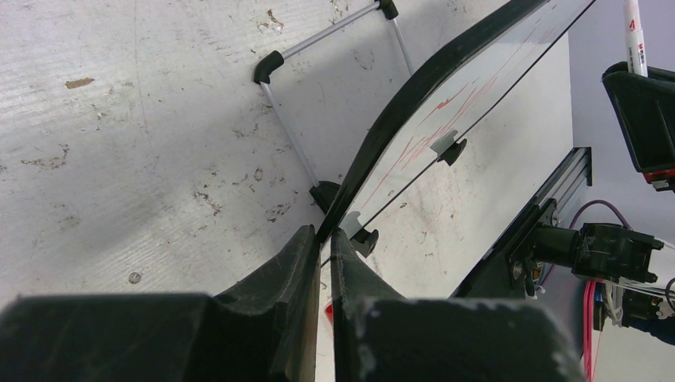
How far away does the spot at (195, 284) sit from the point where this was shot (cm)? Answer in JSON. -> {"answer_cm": 22.3}
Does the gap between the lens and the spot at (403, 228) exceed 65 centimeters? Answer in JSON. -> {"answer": false}
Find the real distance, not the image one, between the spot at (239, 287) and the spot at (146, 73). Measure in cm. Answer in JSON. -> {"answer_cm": 16.3}
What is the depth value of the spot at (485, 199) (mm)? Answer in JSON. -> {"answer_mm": 468}
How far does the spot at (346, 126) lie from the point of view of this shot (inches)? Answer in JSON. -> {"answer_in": 11.5}
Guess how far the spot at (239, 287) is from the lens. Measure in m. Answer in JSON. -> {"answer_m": 0.083}
